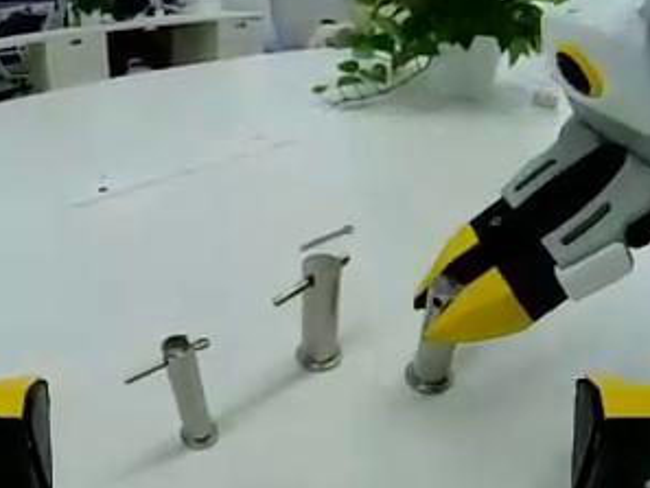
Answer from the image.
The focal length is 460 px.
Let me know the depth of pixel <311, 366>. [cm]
25.3 centimetres
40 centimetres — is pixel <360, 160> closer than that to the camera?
no
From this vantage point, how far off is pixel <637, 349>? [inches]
10.2 inches
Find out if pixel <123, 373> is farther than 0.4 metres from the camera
no
